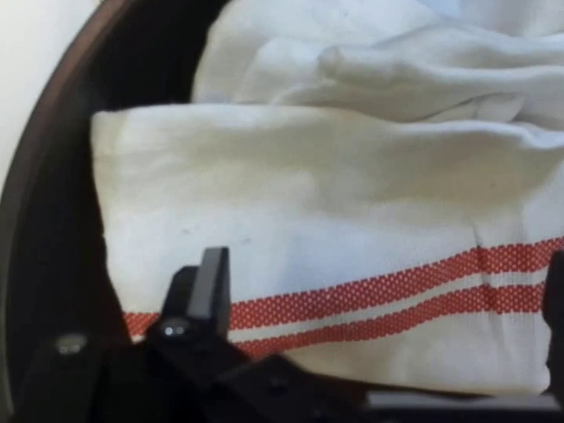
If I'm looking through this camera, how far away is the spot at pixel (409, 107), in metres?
0.162 metres

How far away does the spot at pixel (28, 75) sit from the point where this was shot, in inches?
8.6 inches

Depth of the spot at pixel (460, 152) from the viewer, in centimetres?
16.8 centimetres

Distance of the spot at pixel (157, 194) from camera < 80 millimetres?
no

